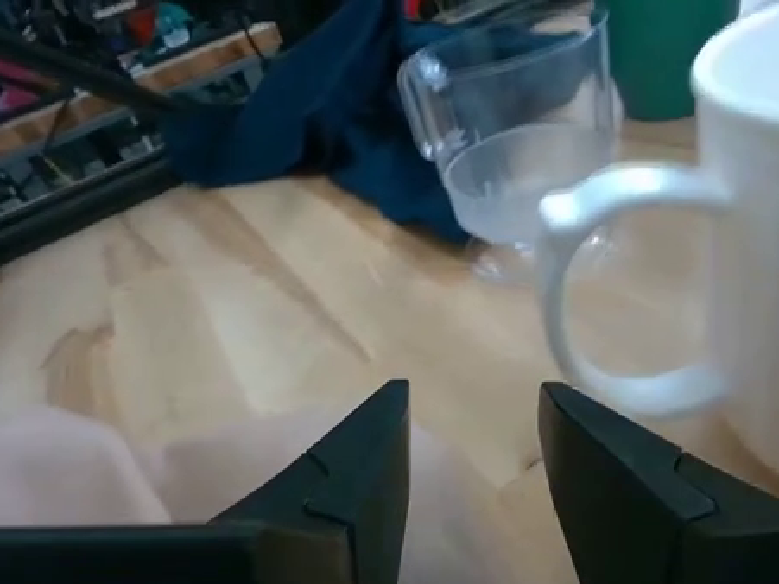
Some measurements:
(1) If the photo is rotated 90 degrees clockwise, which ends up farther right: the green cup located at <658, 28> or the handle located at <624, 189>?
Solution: The green cup
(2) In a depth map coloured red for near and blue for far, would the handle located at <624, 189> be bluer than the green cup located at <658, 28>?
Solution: No
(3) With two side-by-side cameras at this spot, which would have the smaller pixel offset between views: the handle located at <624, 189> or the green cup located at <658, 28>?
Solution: The green cup
